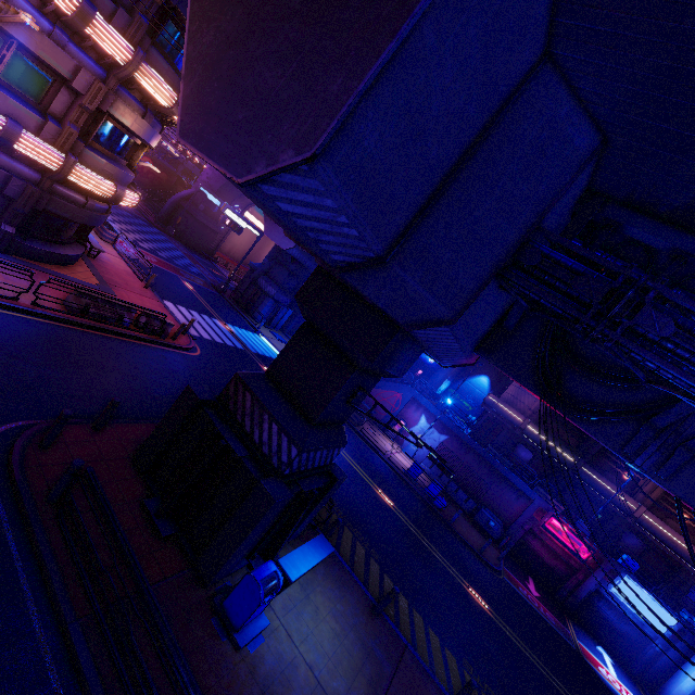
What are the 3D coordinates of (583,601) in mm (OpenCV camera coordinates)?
(16663, 17889, 24516)

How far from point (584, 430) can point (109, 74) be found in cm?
2032

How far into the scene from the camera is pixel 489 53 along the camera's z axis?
514 centimetres

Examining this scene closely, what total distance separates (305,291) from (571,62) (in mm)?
6843

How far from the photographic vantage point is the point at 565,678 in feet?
52.5

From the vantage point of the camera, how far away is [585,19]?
533 centimetres

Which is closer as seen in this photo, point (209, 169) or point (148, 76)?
point (148, 76)

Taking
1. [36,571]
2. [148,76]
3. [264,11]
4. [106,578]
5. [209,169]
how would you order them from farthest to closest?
[209,169] > [148,76] > [106,578] > [36,571] > [264,11]

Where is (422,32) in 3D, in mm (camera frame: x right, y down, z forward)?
(892, -3727, 4105)

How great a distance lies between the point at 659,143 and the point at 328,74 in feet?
20.1

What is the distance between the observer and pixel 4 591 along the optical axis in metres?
5.76

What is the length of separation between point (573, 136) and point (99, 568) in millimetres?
12464

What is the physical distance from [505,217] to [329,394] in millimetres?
5563

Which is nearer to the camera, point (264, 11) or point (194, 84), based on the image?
point (264, 11)

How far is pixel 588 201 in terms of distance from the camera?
8.23 meters

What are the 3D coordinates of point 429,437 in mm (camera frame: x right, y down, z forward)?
(7137, 7799, 30250)

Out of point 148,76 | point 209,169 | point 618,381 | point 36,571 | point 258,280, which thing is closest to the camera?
point 36,571

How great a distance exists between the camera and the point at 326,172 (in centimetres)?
439

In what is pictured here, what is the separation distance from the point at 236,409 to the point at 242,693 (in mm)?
5694

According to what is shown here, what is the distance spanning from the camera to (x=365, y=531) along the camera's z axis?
15062 mm

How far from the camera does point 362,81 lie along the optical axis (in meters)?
3.94

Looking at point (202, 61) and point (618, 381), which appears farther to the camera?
point (618, 381)

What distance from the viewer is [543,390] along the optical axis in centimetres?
909
